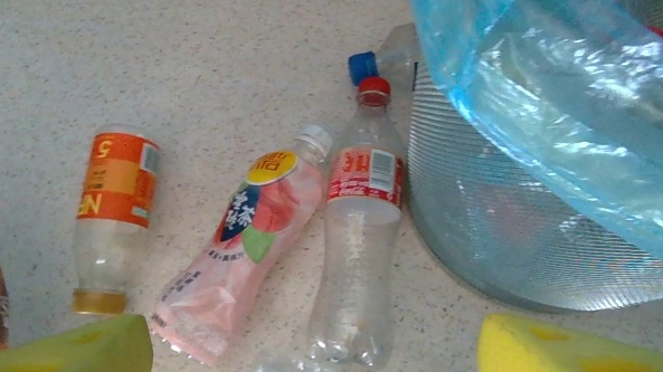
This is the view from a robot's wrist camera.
Q1. Going by the photo, to move the light-blue bag near x=537, y=58 to where the white-based bottle near x=351, y=325 is, would you go right or left?
A1. left

Q2. With the red cap near x=373, y=83 fixed, is moving the gripper to the right what it would take to align them?
A2. Yes.

Q3. Vertically in the image, from the red cap near x=373, y=83 to the white-based bottle near x=351, y=325: up or down?
A3. down

Q4. Is the white-based bottle near x=351, y=325 a place that the light-blue bag near x=537, y=58 reaches by moving closer to the camera or farther from the camera?
A4. farther

